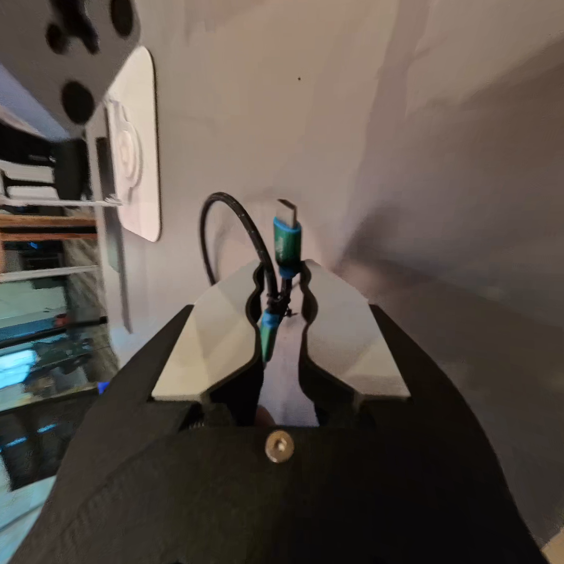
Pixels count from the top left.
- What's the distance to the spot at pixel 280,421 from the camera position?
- 22.6 cm.
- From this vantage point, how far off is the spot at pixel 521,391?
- 10.8 cm.
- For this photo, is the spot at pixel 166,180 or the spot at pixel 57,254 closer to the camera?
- The spot at pixel 166,180.
